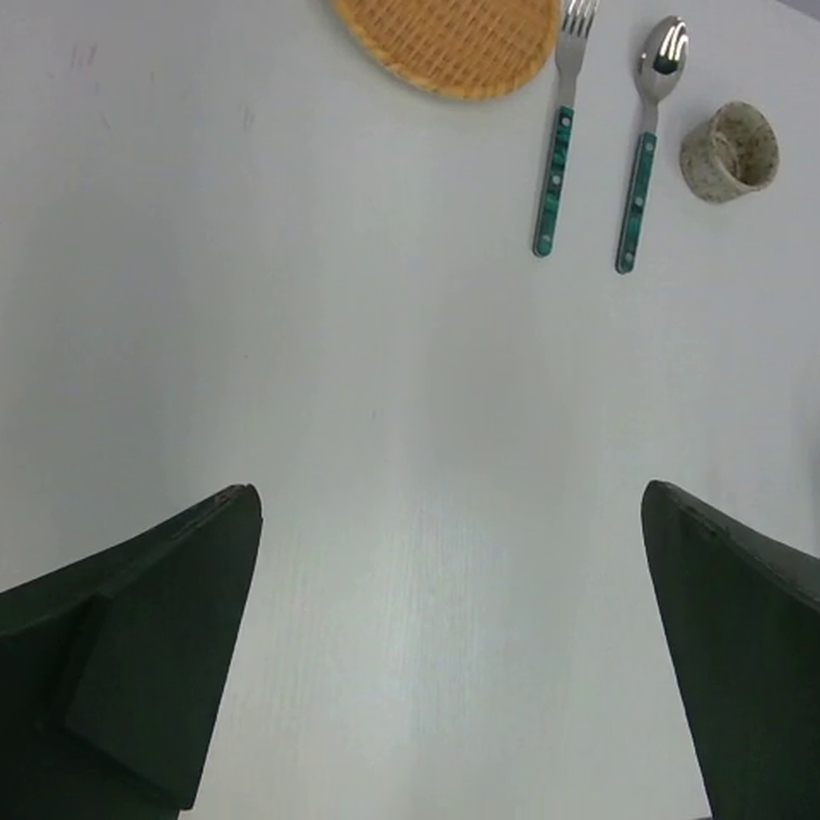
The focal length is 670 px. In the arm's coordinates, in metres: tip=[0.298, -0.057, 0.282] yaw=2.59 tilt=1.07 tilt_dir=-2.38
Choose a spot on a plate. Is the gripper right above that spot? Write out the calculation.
Plate: pixel (453, 35)
Where the gripper would land: (265, 502)
Offset right in the image ~ 0.113 m
Offset up in the image ~ 0.323 m
Image right, in the arm's axes = (cos(yaw), sin(yaw)) = (cos(2.59), sin(2.59)) = (-0.852, 0.524)
Image up, in the arm's axes = (-sin(yaw), cos(yaw)) = (-0.524, -0.852)
Move = offset right * image right + offset up * image up = 0.113 * (-0.852, 0.524) + 0.323 * (-0.524, -0.852) = (-0.266, -0.216) m
Target = tip + move = (0.298, -0.057) + (-0.266, -0.216) = (0.032, -0.273) m
Length of the move = sqrt((-0.266)**2 + (-0.216)**2) = 0.343 m
Lined up (within 0.02 m)? 0.343 >= 0.02, so no
